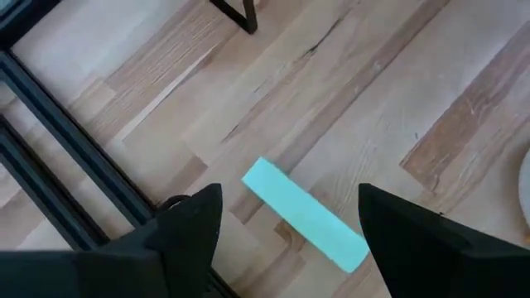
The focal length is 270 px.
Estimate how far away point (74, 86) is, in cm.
29.0
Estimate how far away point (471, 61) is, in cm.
25.9
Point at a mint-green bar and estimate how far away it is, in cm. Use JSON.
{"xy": [305, 214], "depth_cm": 20.4}
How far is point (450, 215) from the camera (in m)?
0.240
